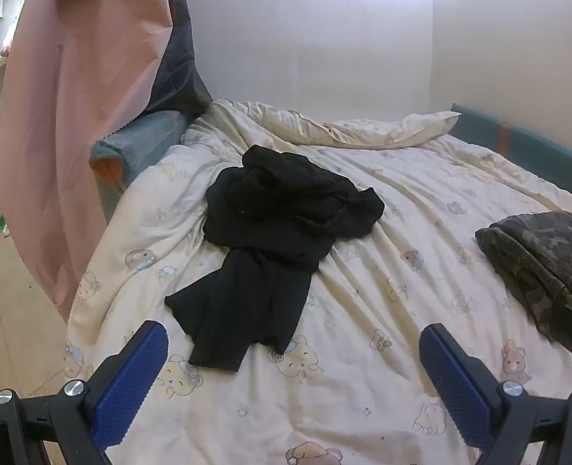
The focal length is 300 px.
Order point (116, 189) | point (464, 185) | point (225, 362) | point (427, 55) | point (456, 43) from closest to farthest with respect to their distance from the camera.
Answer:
point (225, 362) < point (116, 189) < point (464, 185) < point (456, 43) < point (427, 55)

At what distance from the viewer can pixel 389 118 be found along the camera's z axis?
1.713 meters

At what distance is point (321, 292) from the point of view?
42.5 cm

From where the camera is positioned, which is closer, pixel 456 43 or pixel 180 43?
pixel 180 43

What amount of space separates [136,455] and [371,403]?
24.5cm

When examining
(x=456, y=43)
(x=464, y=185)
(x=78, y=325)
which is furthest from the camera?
(x=456, y=43)

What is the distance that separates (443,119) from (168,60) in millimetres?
1170

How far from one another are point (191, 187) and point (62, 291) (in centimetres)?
52.3

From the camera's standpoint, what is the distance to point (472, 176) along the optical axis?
2.903 feet

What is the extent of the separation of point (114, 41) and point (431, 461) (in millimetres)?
931

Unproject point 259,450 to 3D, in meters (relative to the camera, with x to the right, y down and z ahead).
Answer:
(-0.026, 0.203, 0.221)

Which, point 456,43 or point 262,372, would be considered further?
point 456,43

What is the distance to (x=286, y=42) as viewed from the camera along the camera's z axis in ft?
4.613

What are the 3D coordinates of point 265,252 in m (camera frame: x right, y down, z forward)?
(-0.033, 0.031, 0.465)

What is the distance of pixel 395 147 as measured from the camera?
3.647 feet

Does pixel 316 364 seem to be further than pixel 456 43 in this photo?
No

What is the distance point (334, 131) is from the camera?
3.627 ft

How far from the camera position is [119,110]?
47.9 centimetres

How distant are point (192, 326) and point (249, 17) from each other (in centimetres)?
160.8

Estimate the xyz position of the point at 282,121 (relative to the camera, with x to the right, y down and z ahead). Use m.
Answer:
(-0.017, -0.456, 1.154)

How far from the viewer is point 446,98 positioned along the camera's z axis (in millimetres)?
1497

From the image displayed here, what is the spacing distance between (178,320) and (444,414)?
33.9 cm

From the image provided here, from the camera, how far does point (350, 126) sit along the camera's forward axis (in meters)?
1.129
